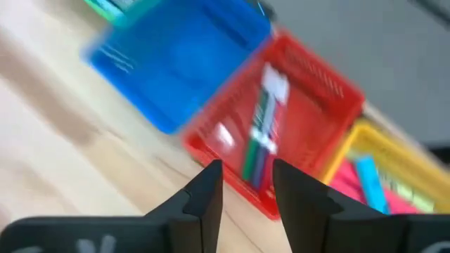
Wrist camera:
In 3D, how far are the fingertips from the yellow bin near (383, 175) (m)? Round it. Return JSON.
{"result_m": 0.22}
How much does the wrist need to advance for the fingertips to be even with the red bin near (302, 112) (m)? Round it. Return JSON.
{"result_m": 0.17}
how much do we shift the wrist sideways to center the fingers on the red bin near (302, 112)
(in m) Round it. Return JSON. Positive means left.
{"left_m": -0.08}
